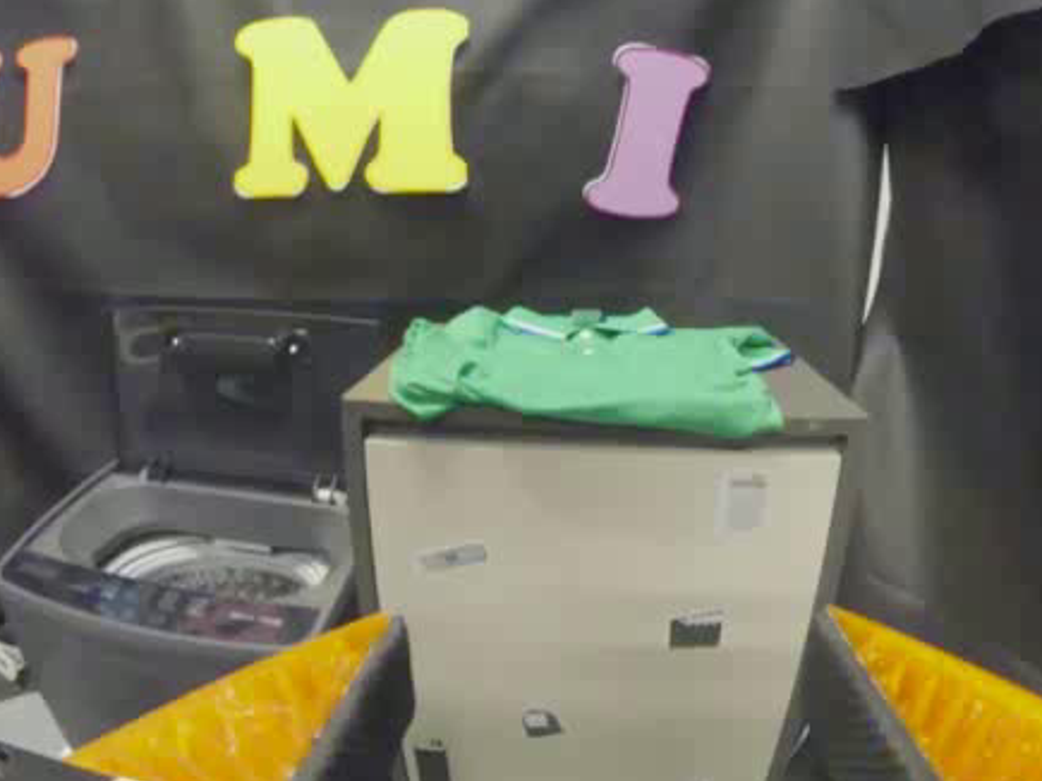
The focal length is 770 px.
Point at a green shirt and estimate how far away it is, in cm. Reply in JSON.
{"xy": [590, 365], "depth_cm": 62.8}
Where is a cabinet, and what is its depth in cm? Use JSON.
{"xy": [600, 650], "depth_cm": 58.2}
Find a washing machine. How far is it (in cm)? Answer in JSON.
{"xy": [176, 600], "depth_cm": 59.1}
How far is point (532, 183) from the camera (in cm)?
110.3
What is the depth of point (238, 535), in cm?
77.7
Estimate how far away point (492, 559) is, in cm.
55.7
